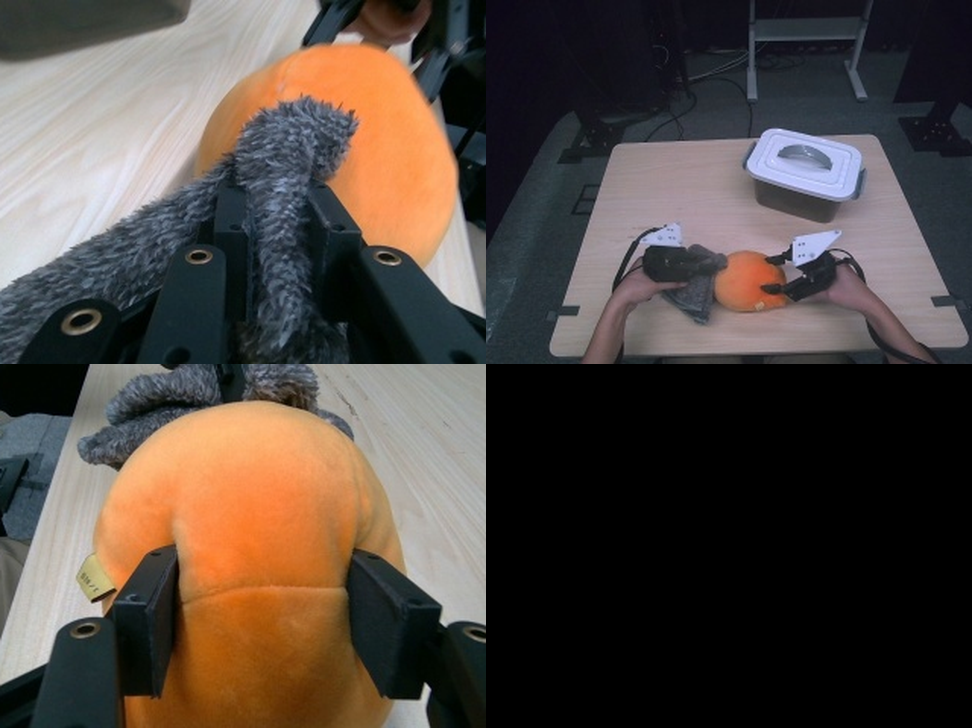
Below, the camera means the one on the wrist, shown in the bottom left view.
Input: Could you estimate how far the spot at pixel (472,434) is from the camera in millimeters? No need to be exact.
Output: Approximately 307 mm
Input: Depth of the spot at pixel (324,521) from the viewer in millimeters? No need to be exact.
Output: Approximately 83 mm
Input: Could you estimate how far the small yellow tag seen at (95,578) is from the camera in millimeters? No need to be exact.
Output: Approximately 103 mm
